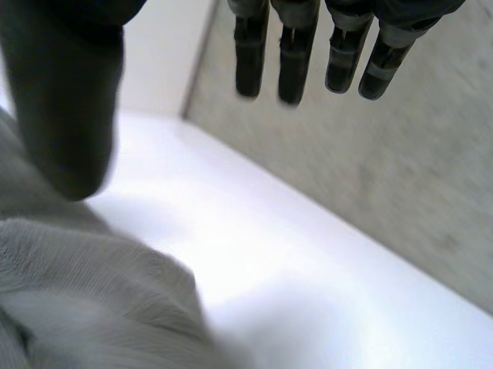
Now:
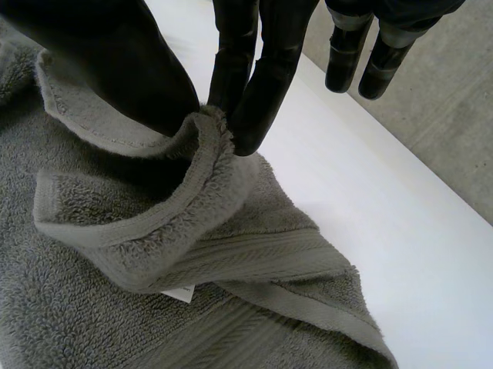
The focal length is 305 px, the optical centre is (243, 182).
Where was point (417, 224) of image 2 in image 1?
[352, 297]
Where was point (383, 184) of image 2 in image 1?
[313, 263]
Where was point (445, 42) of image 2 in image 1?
[333, 120]
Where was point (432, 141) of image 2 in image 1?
[349, 203]
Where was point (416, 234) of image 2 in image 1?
[352, 309]
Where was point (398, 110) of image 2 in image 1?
[314, 180]
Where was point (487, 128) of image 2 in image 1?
[388, 185]
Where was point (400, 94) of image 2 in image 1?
[312, 166]
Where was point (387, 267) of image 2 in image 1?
[330, 361]
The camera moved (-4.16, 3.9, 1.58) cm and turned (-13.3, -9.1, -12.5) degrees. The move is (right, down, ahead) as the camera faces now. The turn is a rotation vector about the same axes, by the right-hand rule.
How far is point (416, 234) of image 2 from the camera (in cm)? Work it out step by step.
In image 1: (352, 309)
Lens distortion: small
With the camera's turn undone = (352, 309) rotated by (13.3, 9.1, 12.5) degrees = (376, 263)
Parallax in x = 376 - 416 = -40 px
Pixels from centre = 376 - 243 = 133 px
Depth = (focal length · move right - pixels from centre · move ahead) / parallax = (305 · (-4.16) - 133 · 1.58) / (-40) = (-1268.8 - 210.14) / (-40) = -1478.94 / (-40) = 37.0 cm
